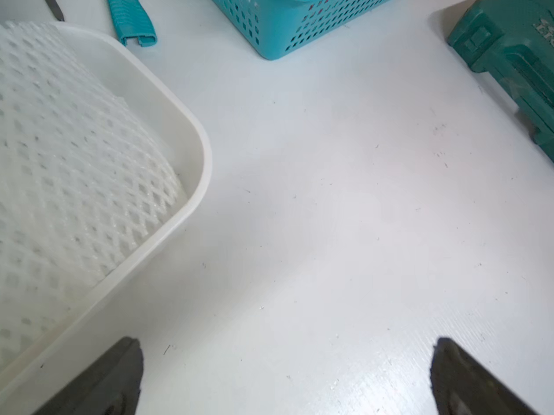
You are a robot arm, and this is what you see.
[INFO] jaw tips to the tub at (196, 141) forward along the tool axis: 12 cm
[INFO] the tub at (196, 141) offset from gripper (L/R): 6 cm to the left
